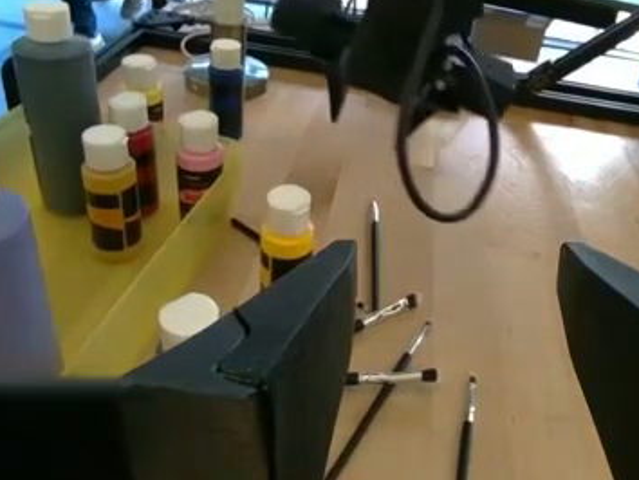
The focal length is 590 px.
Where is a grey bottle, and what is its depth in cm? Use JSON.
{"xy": [55, 60], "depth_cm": 39.7}
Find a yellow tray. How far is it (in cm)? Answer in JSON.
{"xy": [101, 284], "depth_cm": 40.7}
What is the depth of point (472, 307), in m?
0.447
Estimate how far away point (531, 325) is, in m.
0.442
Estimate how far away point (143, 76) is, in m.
0.491
